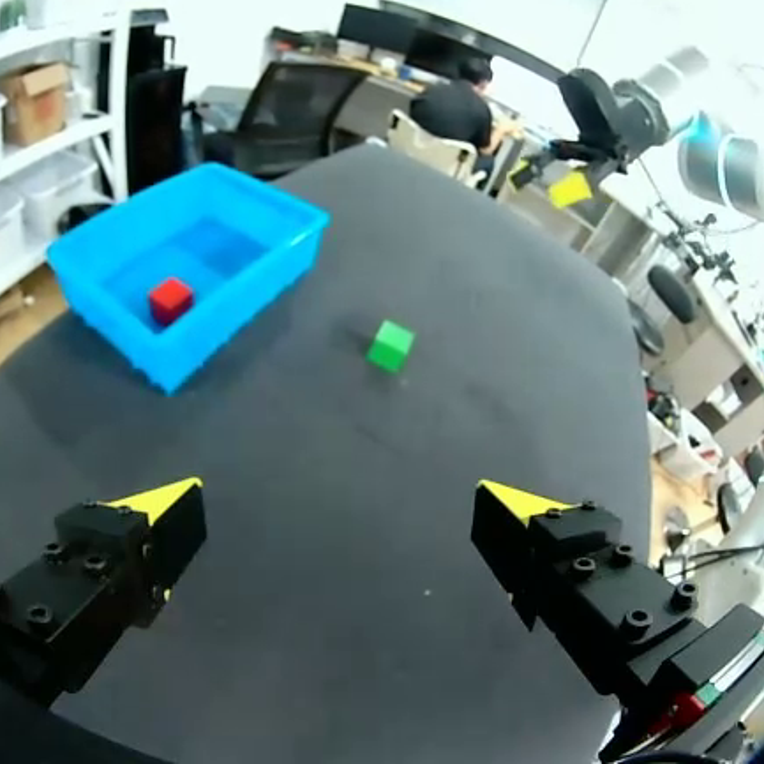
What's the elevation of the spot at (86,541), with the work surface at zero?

Approx. 17.4 centimetres

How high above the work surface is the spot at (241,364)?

Approx. 0.0 centimetres

